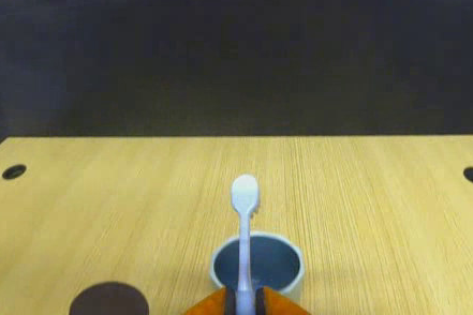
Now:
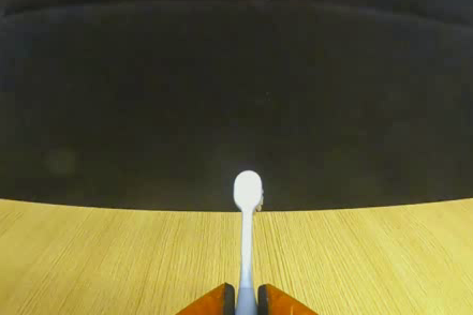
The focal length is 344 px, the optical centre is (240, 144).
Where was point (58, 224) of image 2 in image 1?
[136, 153]
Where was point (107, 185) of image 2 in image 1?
[173, 121]
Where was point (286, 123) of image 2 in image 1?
[307, 72]
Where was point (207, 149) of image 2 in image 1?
[248, 91]
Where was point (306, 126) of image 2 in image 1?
[322, 74]
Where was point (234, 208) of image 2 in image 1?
[270, 135]
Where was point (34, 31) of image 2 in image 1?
[107, 11]
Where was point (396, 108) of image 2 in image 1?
[393, 60]
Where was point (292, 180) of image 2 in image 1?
[314, 114]
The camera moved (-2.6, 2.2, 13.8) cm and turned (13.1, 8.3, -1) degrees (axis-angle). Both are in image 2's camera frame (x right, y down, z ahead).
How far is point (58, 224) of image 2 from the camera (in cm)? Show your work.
Same point in image 1: (136, 153)
Lens distortion: too large to triangulate
Depth ≈ 40.1 cm
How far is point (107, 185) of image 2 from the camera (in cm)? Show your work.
Same point in image 1: (173, 121)
Lens distortion: too large to triangulate
Depth ≈ 43.6 cm
